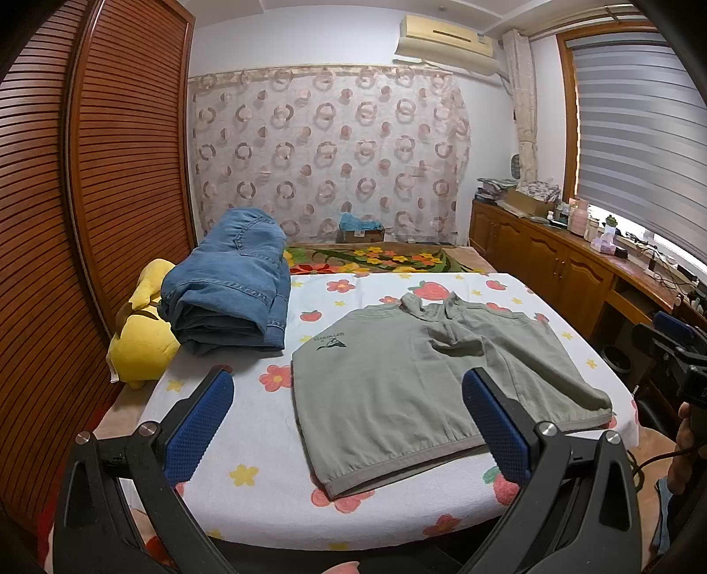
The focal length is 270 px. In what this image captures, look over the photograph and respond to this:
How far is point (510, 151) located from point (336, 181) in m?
1.571

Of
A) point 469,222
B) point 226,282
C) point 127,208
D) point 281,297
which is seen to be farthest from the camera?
point 469,222

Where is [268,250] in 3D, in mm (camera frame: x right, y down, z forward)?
(-120, -72, 407)

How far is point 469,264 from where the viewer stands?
1364mm

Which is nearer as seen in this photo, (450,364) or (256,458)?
(256,458)

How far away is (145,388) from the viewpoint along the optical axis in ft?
1.654

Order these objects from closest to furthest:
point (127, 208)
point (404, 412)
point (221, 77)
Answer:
point (404, 412)
point (127, 208)
point (221, 77)

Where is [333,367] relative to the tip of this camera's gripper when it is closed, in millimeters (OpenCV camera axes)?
(-15, 48, 180)

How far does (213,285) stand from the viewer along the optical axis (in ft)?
0.960

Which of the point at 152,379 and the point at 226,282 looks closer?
the point at 226,282

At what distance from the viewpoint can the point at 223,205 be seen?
1.917 m

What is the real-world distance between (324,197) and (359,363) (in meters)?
1.874

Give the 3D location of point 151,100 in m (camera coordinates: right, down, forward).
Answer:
(-0.713, -0.717, 0.605)

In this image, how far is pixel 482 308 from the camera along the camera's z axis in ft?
1.437

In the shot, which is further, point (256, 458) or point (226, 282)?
point (226, 282)

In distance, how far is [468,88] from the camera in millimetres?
1602

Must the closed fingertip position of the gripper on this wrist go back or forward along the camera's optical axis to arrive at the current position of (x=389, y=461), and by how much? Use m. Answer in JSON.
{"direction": "forward", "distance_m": 0.073}

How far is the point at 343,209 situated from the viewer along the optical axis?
2041 millimetres

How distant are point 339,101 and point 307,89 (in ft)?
0.861

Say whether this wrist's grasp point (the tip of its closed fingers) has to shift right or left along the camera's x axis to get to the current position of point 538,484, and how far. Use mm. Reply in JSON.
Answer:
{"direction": "right", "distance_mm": 46}

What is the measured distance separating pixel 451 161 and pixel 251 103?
5.305ft

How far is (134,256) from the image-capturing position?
0.693 meters

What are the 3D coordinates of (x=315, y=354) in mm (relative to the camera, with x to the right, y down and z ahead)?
(-37, 69, 321)

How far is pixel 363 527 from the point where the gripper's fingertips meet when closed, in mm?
146

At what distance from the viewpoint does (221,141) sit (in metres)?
1.670

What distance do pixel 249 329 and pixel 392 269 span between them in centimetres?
100.4

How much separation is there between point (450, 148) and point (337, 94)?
0.971 meters
